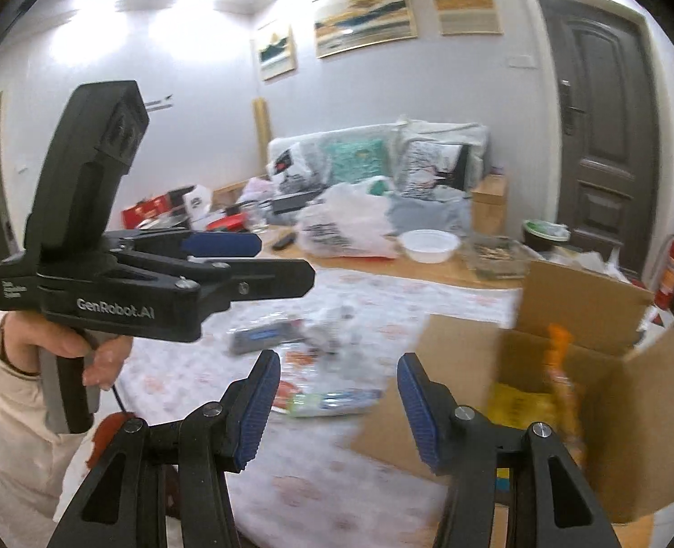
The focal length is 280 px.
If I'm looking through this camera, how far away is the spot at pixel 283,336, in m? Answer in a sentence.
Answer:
The distance between the lens and the spot at pixel 283,336 is 0.41 m.
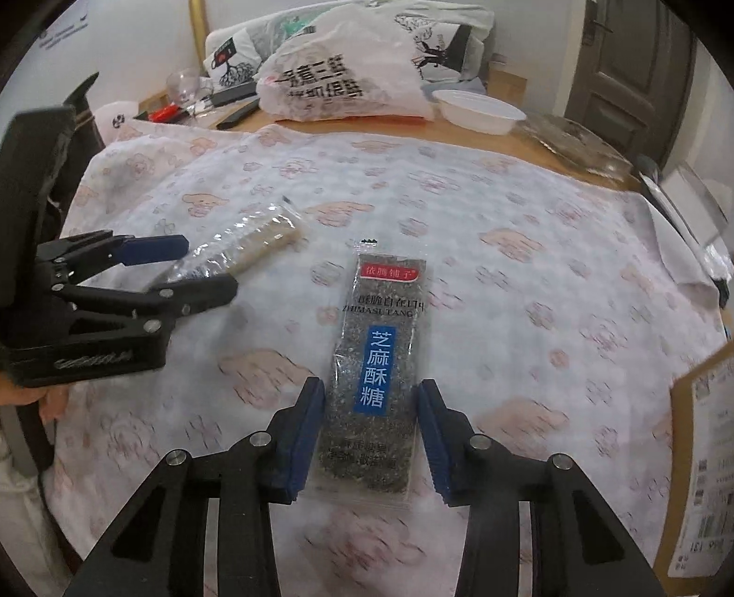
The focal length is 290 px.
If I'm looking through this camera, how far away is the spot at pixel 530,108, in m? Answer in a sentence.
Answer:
The distance between the lens and the spot at pixel 530,108 is 1.13 m.
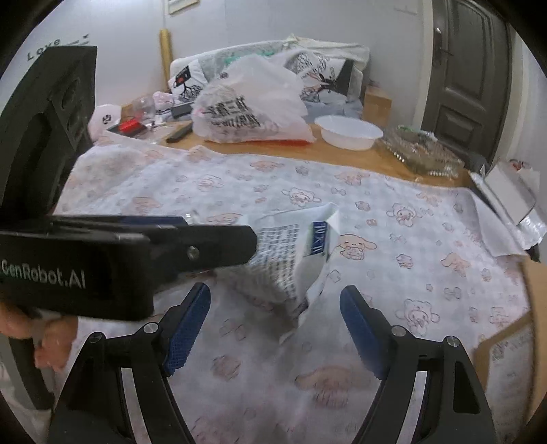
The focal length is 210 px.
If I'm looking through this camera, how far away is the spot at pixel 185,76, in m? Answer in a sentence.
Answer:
The distance between the lens and the spot at pixel 185,76 is 1.35 m.
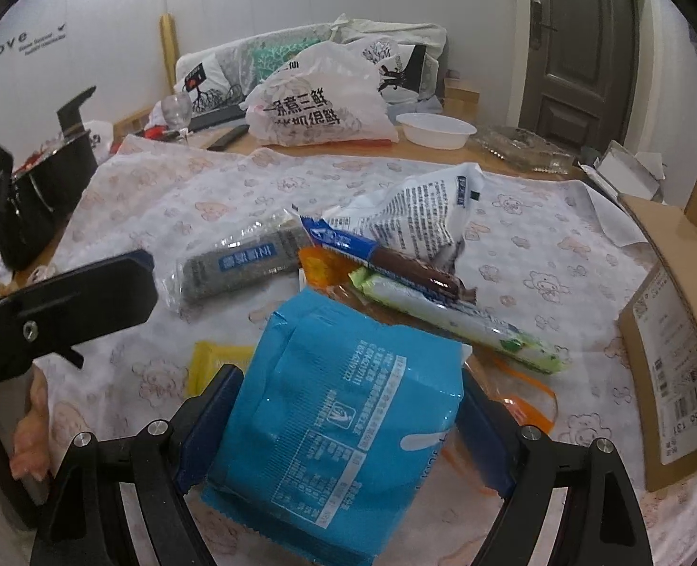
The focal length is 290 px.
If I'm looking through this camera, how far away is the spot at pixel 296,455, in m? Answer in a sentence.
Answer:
The distance between the lens and the spot at pixel 296,455 is 0.08 m.
